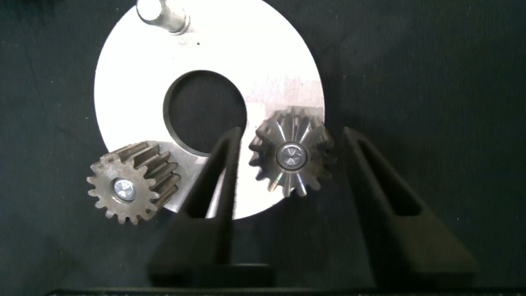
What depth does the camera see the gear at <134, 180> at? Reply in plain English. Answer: The z-distance from the camera to the gear at <134, 180> is 139 mm.
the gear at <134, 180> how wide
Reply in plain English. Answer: The gear at <134, 180> measures 40 mm across.
